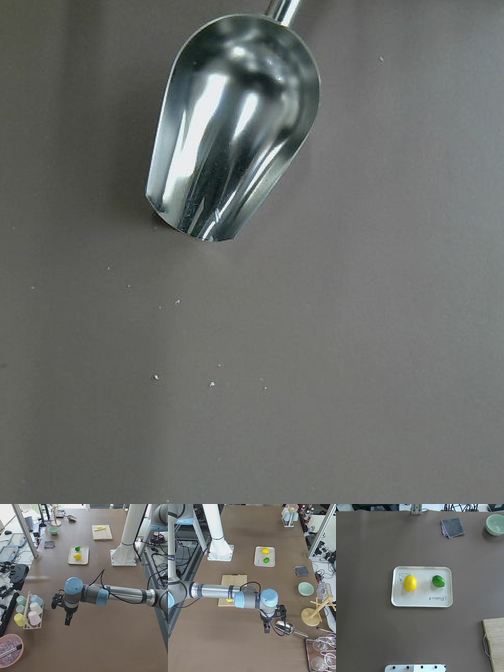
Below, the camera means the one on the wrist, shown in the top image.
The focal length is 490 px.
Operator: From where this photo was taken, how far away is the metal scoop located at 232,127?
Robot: 12.6 in or so.
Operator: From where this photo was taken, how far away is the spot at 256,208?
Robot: 12.6 in or so.
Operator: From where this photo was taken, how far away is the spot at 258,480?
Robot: 13.5 in or so.
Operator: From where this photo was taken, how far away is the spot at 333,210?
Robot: 13.6 in or so.
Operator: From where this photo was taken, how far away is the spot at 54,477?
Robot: 13.4 in or so.
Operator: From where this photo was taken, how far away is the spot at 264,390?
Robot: 13.5 in or so.
